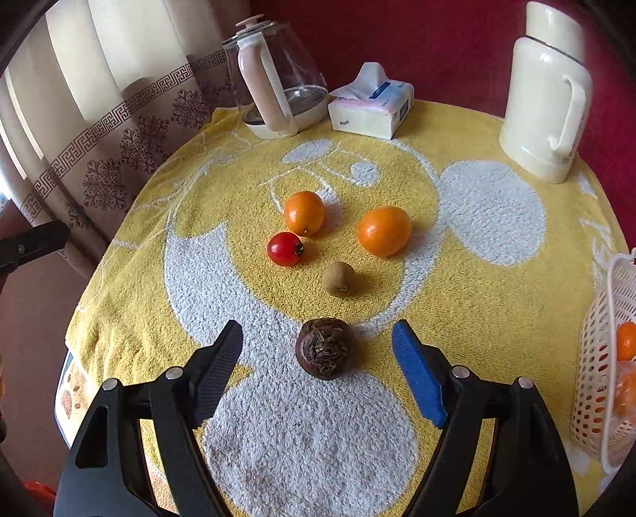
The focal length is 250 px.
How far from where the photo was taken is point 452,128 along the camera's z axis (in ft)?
0.916

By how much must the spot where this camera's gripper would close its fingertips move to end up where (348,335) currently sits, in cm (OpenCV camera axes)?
(2.1, 1.1, 2.3)

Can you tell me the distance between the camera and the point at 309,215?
0.205 m

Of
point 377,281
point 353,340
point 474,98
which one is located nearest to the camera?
point 353,340

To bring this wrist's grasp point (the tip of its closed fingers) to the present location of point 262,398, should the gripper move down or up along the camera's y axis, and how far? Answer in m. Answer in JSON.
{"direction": "down", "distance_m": 0.063}

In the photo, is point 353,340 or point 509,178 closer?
point 353,340

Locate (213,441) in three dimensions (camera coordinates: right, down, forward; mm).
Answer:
(-77, 136, 135)

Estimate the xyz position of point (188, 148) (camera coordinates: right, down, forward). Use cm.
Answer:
(-23.7, -21.0, 37.7)

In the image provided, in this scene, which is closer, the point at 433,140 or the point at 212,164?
the point at 433,140

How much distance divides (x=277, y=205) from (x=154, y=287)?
0.172 meters

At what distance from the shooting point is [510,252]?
167 mm

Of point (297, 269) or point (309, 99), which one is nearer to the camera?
point (297, 269)

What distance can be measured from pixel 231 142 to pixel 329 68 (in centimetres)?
59.2

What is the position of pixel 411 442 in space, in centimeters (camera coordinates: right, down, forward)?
(6.2, 11.7, 11.6)

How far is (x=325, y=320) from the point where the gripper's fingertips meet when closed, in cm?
3.0

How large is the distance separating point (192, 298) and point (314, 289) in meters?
0.121

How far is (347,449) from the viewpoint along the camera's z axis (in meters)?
0.123

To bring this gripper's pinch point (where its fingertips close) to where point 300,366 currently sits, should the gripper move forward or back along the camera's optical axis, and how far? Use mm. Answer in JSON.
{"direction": "forward", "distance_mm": 33}

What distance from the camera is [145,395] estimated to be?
0.205 ft

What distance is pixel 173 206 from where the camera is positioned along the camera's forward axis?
29.9 cm

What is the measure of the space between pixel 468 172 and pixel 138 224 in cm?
46.1

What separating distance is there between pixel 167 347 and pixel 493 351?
275 millimetres

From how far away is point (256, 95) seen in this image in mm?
239

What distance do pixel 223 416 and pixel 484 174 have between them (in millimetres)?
350

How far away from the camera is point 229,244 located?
0.242 meters

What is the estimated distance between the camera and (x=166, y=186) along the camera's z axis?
340mm

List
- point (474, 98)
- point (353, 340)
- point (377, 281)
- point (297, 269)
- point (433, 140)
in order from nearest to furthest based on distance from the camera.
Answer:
point (353, 340) → point (377, 281) → point (297, 269) → point (433, 140) → point (474, 98)
